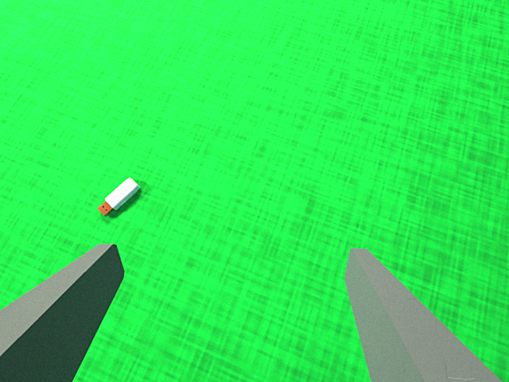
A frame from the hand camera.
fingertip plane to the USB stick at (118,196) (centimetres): 18.9
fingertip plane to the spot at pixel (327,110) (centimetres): 28.2
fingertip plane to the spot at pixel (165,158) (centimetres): 23.1
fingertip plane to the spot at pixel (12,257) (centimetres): 14.7
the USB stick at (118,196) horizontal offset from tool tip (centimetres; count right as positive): -14.6
